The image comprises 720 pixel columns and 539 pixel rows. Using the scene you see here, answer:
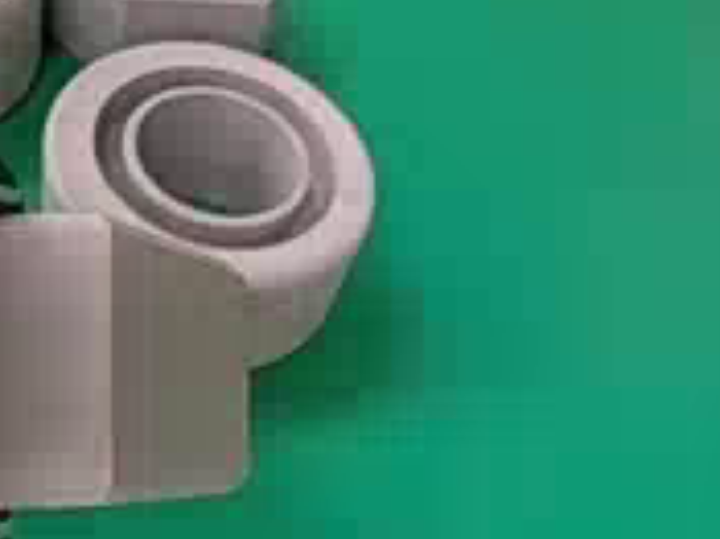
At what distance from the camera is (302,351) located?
1.009ft

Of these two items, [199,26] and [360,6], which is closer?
[199,26]

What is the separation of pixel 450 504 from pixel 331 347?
0.223 feet

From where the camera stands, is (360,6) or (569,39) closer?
(360,6)

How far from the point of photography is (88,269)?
0.473ft

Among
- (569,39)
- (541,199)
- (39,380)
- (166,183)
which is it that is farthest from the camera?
(569,39)

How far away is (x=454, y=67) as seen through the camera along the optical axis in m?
0.42

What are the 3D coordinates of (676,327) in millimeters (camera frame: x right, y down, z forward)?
(132, 24, 366)

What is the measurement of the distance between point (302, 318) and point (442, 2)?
229mm

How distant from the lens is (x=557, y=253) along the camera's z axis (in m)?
0.37

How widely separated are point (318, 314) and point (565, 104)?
19.9 cm

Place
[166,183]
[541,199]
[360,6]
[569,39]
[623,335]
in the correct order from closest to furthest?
1. [166,183]
2. [623,335]
3. [541,199]
4. [360,6]
5. [569,39]

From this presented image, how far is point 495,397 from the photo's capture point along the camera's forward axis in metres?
0.32

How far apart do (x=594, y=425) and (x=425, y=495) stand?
7.6 cm

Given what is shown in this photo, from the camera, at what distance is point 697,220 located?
410 millimetres

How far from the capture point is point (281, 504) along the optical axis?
27.3 centimetres

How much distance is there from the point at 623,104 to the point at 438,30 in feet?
0.32

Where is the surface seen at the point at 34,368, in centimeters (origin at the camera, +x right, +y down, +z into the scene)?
(-5.1, 1.6, 14.1)

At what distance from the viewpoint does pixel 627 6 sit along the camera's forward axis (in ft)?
1.62

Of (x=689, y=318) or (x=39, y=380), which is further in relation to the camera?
(x=689, y=318)

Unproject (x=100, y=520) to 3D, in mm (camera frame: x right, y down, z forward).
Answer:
(-75, 73, 254)

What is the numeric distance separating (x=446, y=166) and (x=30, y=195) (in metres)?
0.17

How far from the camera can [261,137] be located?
0.971 ft
